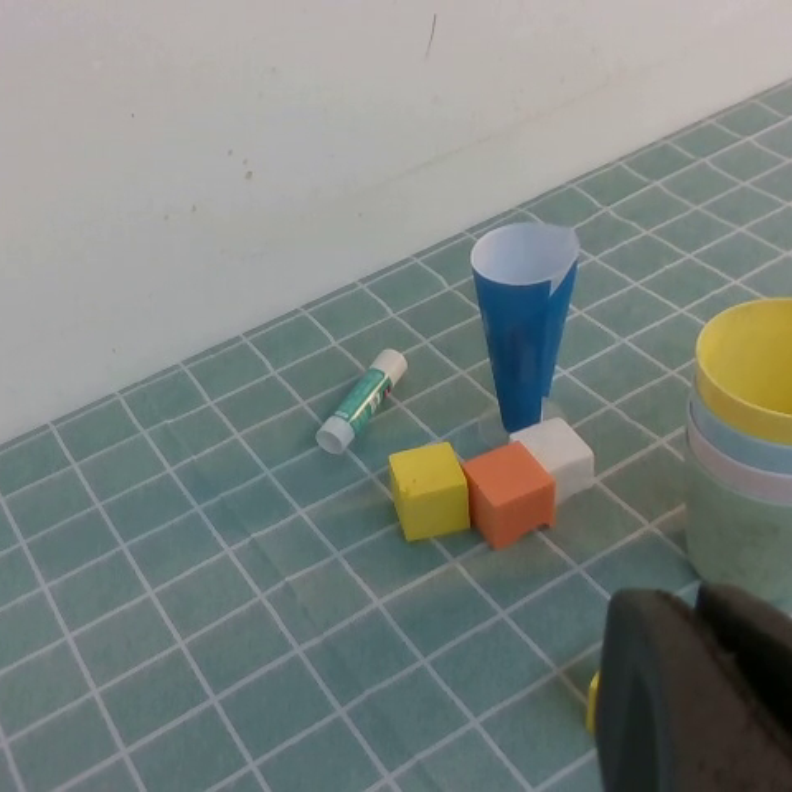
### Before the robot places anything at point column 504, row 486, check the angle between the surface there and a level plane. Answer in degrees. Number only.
3

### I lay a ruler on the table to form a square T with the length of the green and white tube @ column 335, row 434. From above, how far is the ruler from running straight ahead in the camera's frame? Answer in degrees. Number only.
61

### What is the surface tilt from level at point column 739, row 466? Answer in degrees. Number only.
89

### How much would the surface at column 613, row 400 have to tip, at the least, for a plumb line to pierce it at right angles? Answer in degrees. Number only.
0

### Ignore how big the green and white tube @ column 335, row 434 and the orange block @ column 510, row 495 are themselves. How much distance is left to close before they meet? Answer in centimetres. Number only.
9

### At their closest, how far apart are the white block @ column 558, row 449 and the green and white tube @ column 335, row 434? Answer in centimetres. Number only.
9

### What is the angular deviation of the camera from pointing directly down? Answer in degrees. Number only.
49

